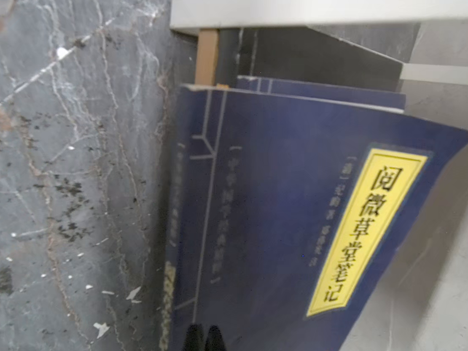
Q1. With the yellow label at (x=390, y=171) as the goal, is the required motion of the navy book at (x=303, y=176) to the left or to the right in the image?
A1. Right.

Q2. Moving the gripper 0.06 m ahead, are its fingertips left short of the navy book? (Y/N)
A2. N.

